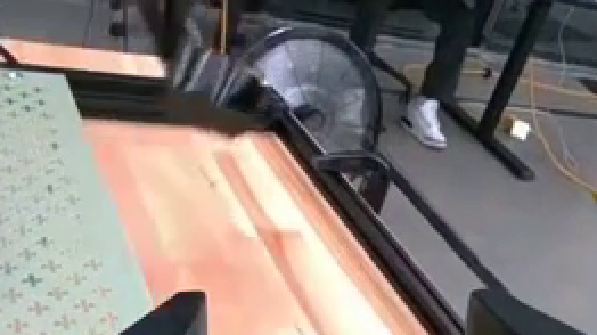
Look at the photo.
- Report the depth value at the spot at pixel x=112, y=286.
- Around 276 millimetres
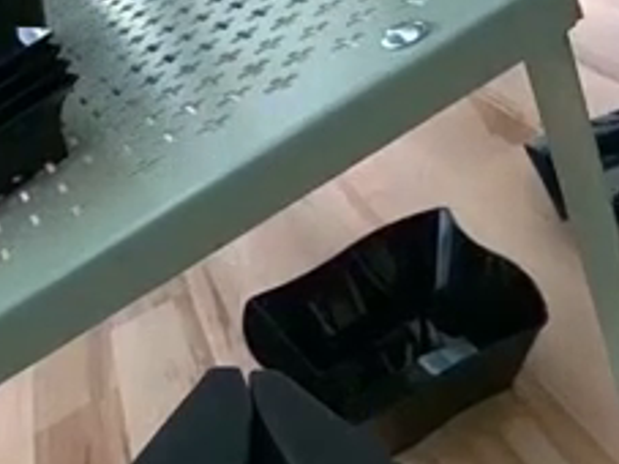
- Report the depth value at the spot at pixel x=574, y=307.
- Around 339 millimetres
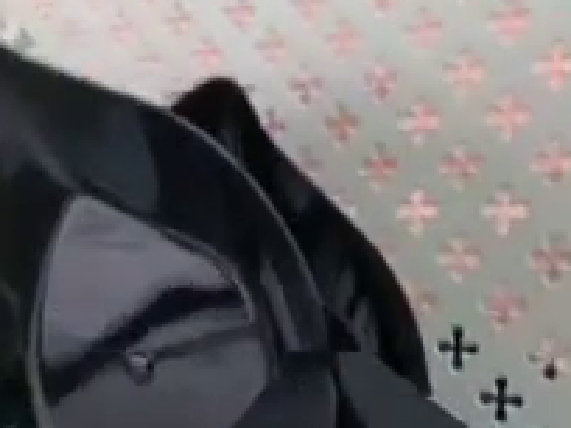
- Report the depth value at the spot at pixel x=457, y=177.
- Around 159 millimetres
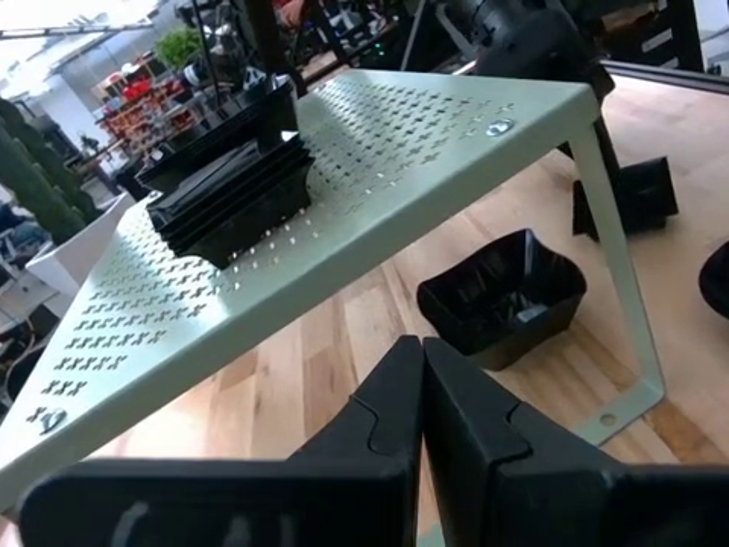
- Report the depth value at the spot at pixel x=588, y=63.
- Around 287 millimetres
